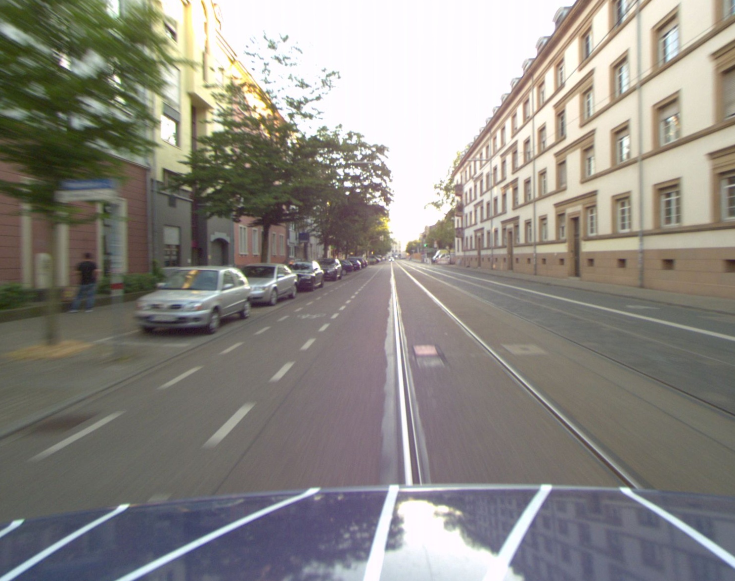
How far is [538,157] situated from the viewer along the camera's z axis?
102 ft

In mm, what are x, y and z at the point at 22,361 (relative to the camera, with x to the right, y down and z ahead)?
(-5714, 1143, 7972)

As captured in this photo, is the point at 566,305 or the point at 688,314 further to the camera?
the point at 566,305

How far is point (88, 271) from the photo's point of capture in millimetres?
13212

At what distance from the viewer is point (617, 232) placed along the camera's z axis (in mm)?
20663

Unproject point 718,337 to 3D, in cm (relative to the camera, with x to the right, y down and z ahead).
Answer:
(693, 92, 851)

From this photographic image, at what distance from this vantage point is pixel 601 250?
22145mm

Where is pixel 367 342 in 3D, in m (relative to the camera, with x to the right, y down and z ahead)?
(0.03, 0.99, 8.85)

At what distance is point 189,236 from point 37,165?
16577 millimetres

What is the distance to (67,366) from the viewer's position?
7.70m

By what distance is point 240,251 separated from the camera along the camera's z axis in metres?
31.5

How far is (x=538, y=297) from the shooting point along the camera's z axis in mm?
17101

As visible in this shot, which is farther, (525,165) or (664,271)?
(525,165)

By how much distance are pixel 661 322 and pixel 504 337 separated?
4503 millimetres

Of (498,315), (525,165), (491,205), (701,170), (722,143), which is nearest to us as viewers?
(498,315)

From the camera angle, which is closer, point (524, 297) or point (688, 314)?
point (688, 314)

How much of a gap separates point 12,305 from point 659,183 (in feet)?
70.9

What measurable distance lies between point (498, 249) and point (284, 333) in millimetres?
37110

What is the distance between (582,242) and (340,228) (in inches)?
932

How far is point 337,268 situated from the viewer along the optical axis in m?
31.8

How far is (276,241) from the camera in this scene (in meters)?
41.4

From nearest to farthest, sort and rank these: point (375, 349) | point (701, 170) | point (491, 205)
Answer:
point (375, 349), point (701, 170), point (491, 205)

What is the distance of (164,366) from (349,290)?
15732mm
